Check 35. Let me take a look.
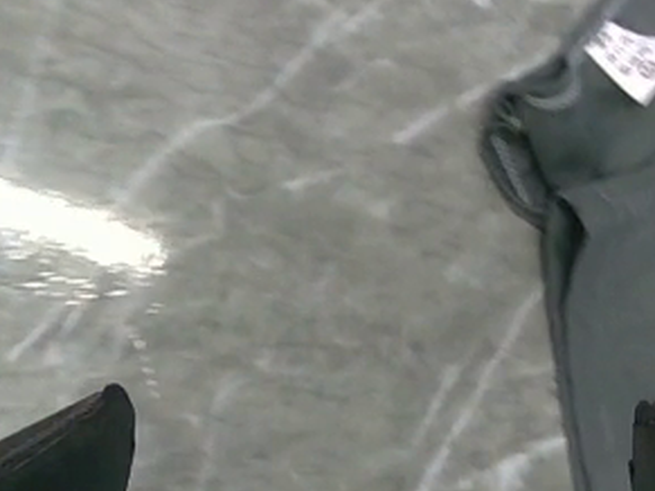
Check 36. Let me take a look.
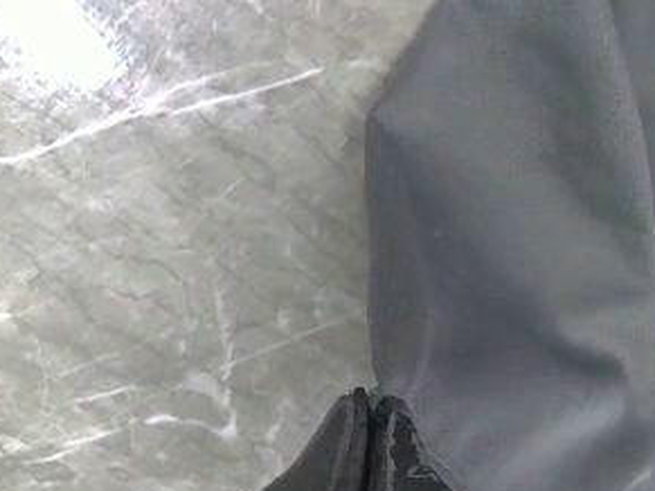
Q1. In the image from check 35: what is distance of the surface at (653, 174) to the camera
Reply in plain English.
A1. Around 342 millimeters.

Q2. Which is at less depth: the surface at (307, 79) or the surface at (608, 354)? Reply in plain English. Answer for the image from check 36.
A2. The surface at (307, 79) sits closer.

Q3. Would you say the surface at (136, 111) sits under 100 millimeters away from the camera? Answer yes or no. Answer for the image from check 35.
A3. no

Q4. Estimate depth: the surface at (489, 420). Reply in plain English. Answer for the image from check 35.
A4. 321 millimeters, roughly.

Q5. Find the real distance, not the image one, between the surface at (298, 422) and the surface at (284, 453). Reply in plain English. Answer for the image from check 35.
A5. Roughly 12 millimeters in a straight line.

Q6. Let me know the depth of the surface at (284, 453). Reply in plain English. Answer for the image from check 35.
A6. Roughly 301 millimeters.

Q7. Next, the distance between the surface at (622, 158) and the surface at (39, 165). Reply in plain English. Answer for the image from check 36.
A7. My estimate is 142 millimeters.

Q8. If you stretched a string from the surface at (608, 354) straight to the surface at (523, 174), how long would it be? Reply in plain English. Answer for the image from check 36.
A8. ~61 millimeters

